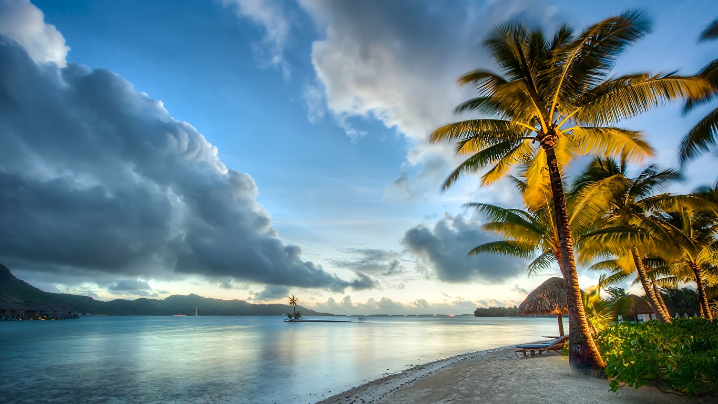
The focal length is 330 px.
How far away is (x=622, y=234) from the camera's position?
11.2m

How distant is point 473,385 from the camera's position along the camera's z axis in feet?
26.1

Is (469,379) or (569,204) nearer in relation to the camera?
(469,379)

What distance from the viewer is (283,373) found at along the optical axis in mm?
15977

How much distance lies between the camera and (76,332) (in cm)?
5081

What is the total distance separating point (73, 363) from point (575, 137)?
1121 inches

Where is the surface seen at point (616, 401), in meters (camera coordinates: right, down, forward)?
(4.08, 3.15, 5.24)

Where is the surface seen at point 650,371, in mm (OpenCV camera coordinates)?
(4429, 2571, 5023)

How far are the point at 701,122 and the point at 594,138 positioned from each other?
2541 mm

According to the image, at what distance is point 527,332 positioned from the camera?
50625mm

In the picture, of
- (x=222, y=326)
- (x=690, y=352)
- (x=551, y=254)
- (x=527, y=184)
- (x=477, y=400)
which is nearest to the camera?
(x=690, y=352)

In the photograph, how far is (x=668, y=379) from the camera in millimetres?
4762

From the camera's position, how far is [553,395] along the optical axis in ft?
19.6

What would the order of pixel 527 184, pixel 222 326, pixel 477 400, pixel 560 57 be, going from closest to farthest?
pixel 477 400
pixel 560 57
pixel 527 184
pixel 222 326

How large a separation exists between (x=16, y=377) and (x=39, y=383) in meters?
2.81

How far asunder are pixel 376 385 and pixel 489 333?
148 feet

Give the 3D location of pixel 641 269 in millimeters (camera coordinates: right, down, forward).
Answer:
(11289, 2678, 13234)

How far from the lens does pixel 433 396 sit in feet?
24.4

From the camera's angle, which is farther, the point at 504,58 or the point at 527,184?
the point at 527,184

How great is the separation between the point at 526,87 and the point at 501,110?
162cm

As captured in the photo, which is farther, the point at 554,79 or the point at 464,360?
the point at 464,360

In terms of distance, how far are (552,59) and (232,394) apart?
1451 cm

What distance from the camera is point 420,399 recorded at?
7.38m
